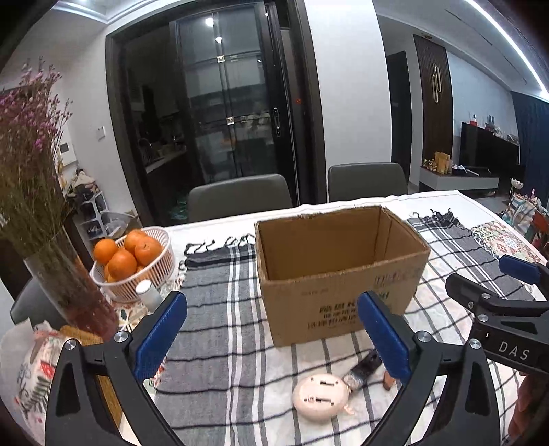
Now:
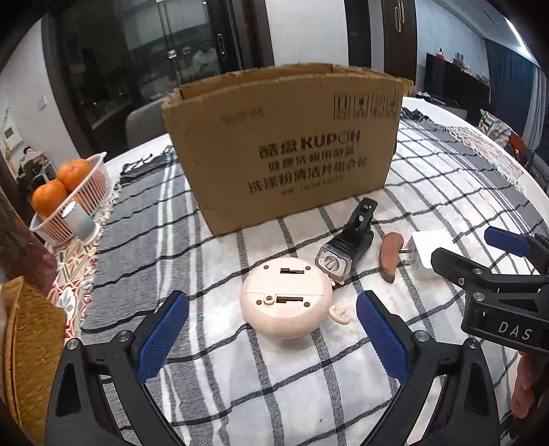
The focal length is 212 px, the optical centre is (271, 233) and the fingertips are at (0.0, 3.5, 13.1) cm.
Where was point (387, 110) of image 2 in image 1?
[413, 274]
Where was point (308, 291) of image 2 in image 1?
[335, 396]
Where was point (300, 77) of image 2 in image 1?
[356, 269]
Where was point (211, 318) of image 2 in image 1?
[269, 401]
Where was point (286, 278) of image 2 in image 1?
[323, 388]
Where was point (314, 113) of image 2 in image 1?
[360, 288]
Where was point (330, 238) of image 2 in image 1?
[354, 361]
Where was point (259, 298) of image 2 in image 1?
[306, 397]
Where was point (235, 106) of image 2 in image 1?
[311, 288]
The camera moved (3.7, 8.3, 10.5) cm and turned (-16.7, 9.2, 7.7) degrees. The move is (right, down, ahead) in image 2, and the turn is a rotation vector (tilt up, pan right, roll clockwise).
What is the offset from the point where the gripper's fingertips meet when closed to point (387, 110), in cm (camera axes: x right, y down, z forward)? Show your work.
Same point in image 1: (413, 274)
Lens distortion: too large to triangulate
Depth by eye ≈ 16.5 cm
Right of the camera ≈ 11.9 cm
Down from the camera ≈ -12.6 cm
From the fingertips = (right, down, depth) - fingertips = (11.9, -12.6, 16.5) - (0.0, 3.5, 13.1) = (11.9, -16.1, 3.4) cm
Between the fingers? no
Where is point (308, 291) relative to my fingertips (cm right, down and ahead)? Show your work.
Same point in image 1: (335, 396)
Lens distortion: too large to triangulate
Depth by eye ≈ 14.4 cm
Right of the camera ≈ 2.6 cm
Down from the camera ≈ 4.1 cm
From the fingertips = (right, down, depth) - fingertips = (2.6, 4.1, 14.4) - (0.0, 3.5, 13.1) = (2.6, 0.6, 1.3) cm
Between the fingers? maybe
